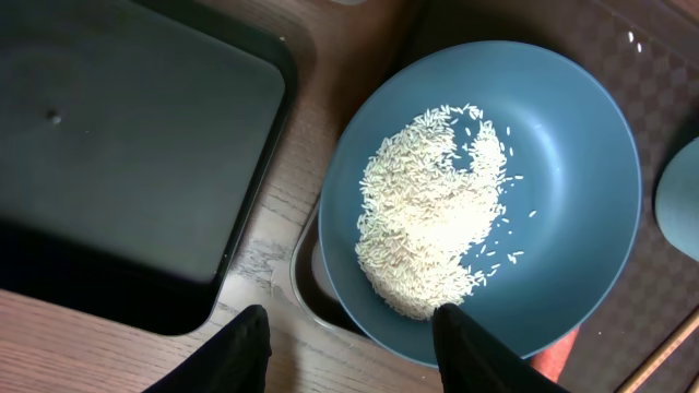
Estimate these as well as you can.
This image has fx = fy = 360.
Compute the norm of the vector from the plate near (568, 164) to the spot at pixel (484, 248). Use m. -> 0.08
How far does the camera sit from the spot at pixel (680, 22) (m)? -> 0.25
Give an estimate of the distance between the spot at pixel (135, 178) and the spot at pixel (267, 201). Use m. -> 0.08
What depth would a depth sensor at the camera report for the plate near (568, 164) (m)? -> 0.24
